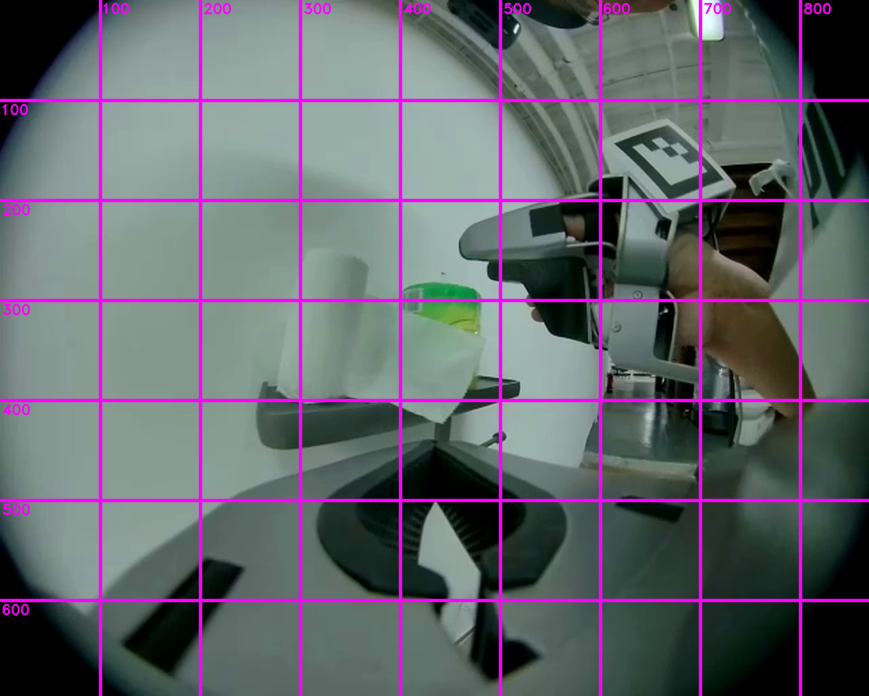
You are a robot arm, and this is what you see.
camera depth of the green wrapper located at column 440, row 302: 184 mm
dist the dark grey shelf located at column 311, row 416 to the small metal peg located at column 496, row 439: 254 mm
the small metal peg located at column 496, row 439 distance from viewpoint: 273 mm
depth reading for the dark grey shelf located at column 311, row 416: 94 mm
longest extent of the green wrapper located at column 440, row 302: 79 mm
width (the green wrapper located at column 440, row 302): 37 mm
